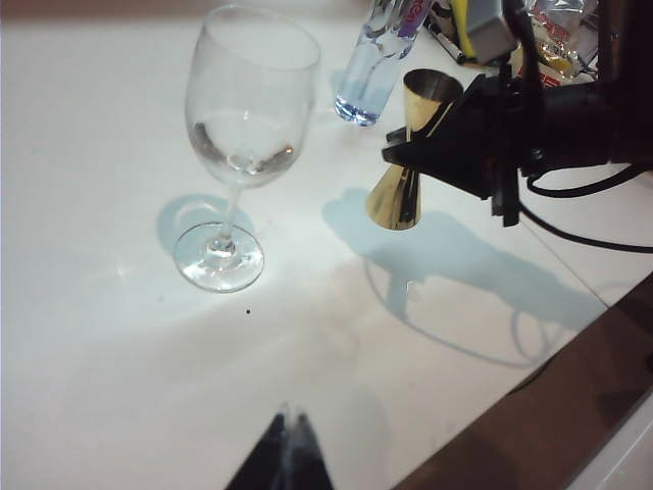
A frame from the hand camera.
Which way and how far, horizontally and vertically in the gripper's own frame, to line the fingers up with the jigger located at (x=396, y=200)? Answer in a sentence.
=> It's 0.059m to the right and 0.079m down in the gripper's frame.
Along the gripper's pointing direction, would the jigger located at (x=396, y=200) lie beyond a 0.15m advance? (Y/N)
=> Y
